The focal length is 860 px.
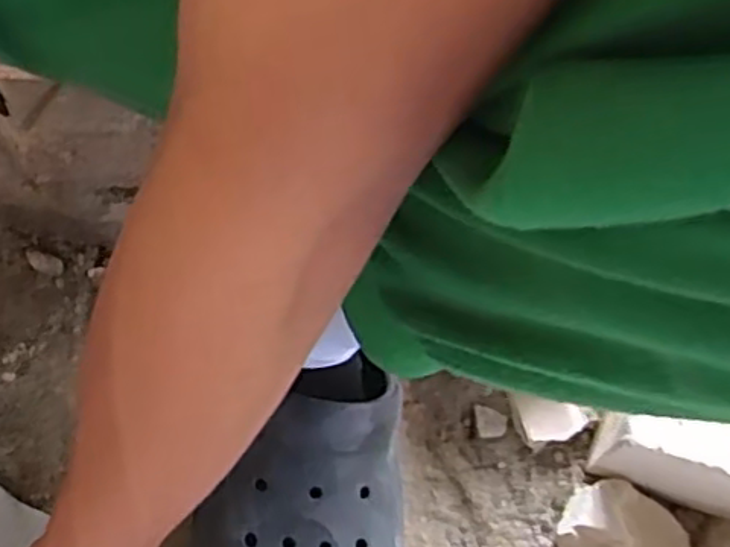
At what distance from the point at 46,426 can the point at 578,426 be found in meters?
0.334

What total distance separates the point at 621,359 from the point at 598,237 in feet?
0.158

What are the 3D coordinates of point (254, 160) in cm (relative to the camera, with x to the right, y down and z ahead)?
(-2.4, -2.4, 18.3)

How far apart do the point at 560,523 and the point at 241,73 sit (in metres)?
0.432

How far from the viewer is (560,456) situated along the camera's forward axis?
57.0cm

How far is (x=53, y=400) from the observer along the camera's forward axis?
53.7 centimetres

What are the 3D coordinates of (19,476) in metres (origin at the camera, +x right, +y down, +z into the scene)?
(-0.218, 0.129, 0.511)

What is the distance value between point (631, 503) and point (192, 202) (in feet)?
1.409

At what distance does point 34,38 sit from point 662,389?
28.7cm

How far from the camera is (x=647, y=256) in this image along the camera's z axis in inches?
7.45

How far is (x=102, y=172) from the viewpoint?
522 millimetres

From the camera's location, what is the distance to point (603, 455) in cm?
52.9

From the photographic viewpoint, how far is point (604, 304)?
0.718ft

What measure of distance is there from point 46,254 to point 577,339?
0.437 m

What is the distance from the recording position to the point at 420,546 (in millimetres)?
532

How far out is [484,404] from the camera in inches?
22.68

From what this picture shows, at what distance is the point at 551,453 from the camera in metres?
0.570

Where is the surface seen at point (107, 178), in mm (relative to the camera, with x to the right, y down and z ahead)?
(-162, -60, 527)
